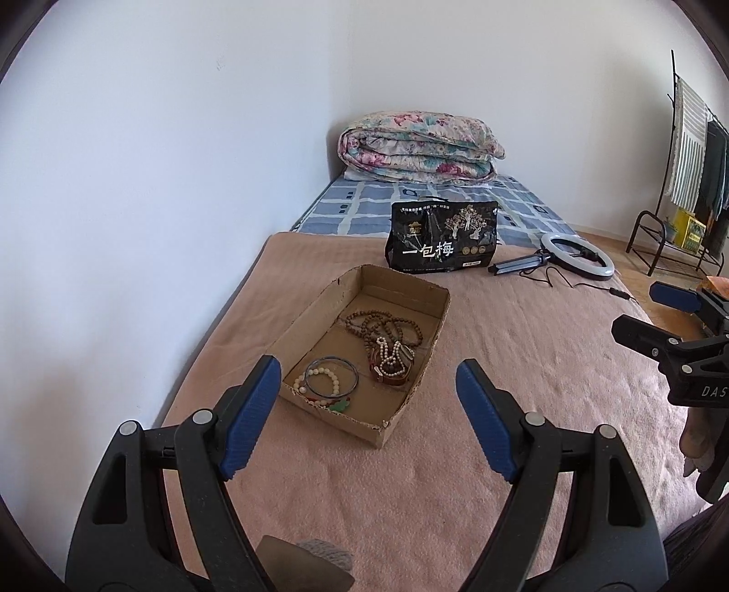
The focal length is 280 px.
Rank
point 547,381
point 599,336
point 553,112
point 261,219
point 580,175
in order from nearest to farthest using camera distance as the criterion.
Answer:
point 547,381, point 599,336, point 261,219, point 553,112, point 580,175

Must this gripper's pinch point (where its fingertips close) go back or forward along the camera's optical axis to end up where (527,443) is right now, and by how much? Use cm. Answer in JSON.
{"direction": "back", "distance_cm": 6.7}

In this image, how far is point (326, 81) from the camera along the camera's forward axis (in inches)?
37.37

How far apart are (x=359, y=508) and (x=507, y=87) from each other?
193.1cm

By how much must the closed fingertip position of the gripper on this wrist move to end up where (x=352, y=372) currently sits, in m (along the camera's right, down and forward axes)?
(-0.017, 0.081, 0.238)

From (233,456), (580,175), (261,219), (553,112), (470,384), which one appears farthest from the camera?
(580,175)

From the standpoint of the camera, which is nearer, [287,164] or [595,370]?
[595,370]

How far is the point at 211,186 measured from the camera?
1.377 ft

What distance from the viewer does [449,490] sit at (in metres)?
0.237

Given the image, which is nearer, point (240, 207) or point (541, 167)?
point (240, 207)

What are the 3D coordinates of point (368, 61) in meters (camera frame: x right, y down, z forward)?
(0.017, -1.293, 1.229)

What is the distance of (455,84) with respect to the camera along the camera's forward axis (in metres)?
1.258

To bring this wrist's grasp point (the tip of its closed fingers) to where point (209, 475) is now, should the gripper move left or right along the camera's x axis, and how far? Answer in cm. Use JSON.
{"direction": "left", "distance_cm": 3.9}

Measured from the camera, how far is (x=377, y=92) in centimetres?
134.2

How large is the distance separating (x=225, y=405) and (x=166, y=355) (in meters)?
0.360

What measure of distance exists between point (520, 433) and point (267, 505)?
288 mm

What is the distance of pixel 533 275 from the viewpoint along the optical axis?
57.3cm

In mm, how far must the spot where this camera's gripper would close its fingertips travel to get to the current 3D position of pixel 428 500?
227

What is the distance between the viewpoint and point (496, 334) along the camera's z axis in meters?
0.427

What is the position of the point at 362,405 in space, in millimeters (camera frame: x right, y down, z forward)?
(-3, 146, 326)

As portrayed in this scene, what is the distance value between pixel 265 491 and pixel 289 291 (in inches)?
14.32

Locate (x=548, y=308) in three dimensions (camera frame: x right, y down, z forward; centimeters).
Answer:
(36.5, 4.4, 47.5)

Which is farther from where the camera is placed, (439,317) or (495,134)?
(495,134)

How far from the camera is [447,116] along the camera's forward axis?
1.044 m

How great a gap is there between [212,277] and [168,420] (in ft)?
0.864

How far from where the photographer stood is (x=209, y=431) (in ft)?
0.217

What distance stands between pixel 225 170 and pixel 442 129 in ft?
3.043
